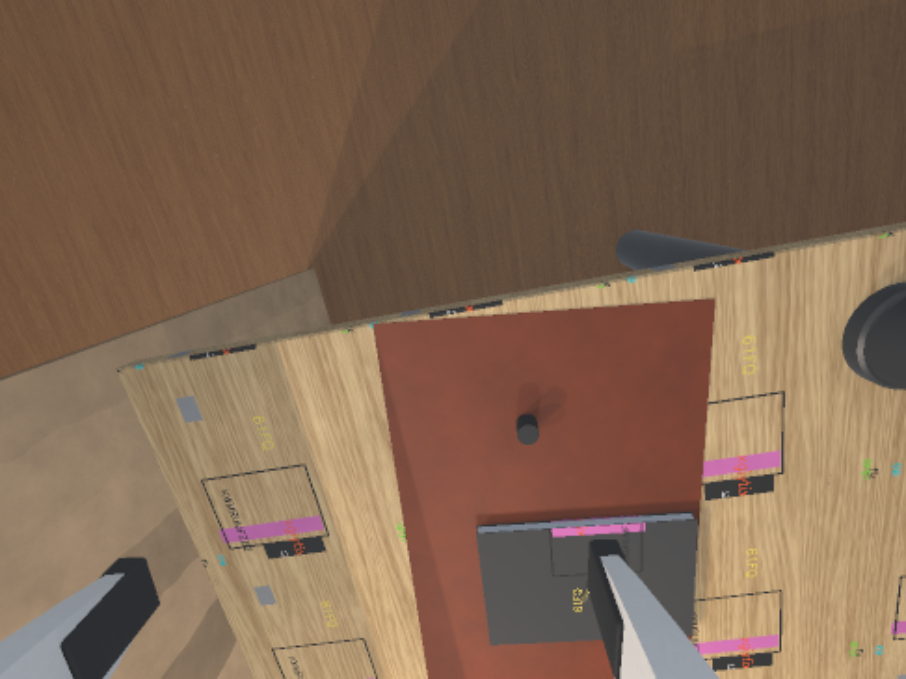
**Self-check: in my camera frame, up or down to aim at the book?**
down

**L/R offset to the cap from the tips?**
71 mm to the right

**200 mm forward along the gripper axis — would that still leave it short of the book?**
yes

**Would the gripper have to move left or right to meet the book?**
right

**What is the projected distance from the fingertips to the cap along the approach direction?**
293 mm

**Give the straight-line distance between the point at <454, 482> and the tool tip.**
370 mm

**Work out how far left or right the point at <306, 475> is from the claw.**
145 mm to the left

